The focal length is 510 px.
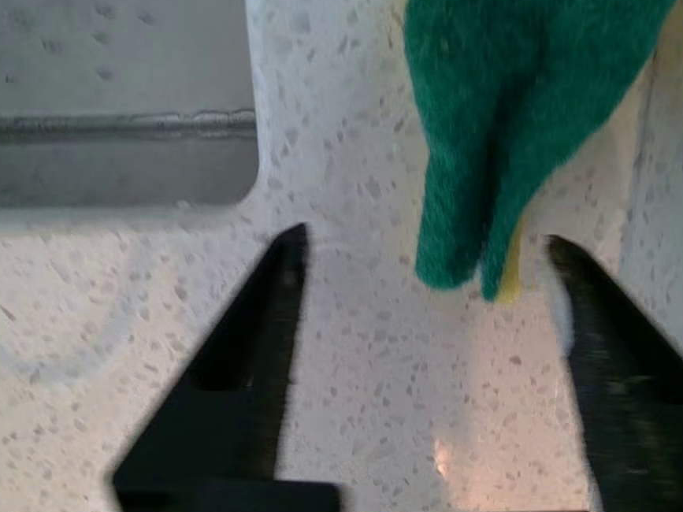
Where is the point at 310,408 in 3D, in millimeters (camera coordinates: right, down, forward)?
(-9, 47, 157)

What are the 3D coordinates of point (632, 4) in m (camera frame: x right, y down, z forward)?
(0.055, -0.048, 0.092)

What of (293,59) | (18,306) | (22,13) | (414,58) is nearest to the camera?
(414,58)

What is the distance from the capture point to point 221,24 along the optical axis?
0.334m

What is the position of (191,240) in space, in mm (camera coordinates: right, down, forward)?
(-41, -4, 142)

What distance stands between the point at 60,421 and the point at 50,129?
25.5 cm

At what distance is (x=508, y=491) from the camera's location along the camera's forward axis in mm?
164

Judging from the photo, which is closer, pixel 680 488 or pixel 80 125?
pixel 680 488

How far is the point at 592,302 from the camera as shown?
95 mm

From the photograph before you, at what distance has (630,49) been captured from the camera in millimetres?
91

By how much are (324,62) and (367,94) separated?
0.043 feet

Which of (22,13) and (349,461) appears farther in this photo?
(22,13)

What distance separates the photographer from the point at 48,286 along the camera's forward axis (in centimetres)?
14.8

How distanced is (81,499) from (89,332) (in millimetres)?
61

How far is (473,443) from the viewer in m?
0.159

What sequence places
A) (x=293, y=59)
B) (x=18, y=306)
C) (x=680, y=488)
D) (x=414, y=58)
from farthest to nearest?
(x=18, y=306) > (x=293, y=59) > (x=414, y=58) > (x=680, y=488)

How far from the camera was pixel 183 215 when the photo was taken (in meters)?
0.146

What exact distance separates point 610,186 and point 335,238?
7.6cm

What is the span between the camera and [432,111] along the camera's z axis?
0.105 meters

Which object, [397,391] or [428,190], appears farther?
[397,391]

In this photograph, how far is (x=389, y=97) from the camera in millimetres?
128

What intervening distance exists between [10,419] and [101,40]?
0.269 meters
